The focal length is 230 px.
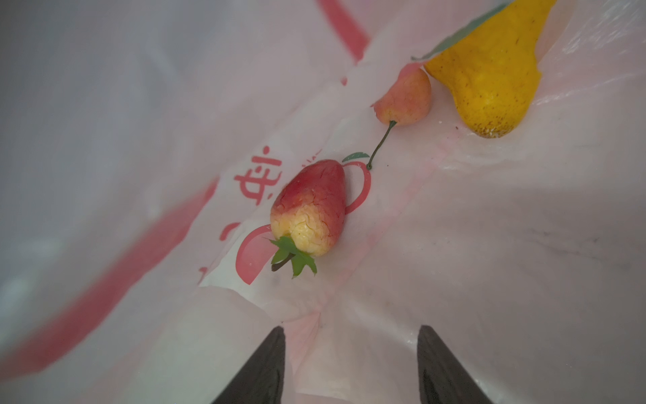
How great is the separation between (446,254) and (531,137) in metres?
0.078

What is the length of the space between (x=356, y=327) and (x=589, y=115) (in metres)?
0.171

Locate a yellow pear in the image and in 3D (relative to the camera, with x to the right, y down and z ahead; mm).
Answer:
(490,70), at (86, -67, 123)

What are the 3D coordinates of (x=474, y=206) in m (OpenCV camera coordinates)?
(0.087, 0.003, 0.137)

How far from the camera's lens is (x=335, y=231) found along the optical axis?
158 mm

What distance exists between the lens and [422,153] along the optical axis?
0.532 feet

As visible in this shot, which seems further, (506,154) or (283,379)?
(506,154)

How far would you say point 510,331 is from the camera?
11.4 centimetres

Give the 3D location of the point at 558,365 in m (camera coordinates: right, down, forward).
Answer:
(0.103, 0.069, 0.102)

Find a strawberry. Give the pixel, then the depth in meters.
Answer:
(310, 209), 0.137 meters

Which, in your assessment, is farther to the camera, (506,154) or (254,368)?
(506,154)

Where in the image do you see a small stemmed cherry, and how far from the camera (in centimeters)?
[405,101], 16.1 centimeters

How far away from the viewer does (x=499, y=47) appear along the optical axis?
0.391 feet

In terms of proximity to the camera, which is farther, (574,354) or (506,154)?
(506,154)

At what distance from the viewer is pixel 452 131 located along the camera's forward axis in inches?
6.08

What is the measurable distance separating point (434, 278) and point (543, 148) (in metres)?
0.091

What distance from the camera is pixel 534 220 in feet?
0.393

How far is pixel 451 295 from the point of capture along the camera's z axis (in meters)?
0.131

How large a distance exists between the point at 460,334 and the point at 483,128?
111 millimetres

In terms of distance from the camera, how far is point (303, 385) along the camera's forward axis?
0.159m
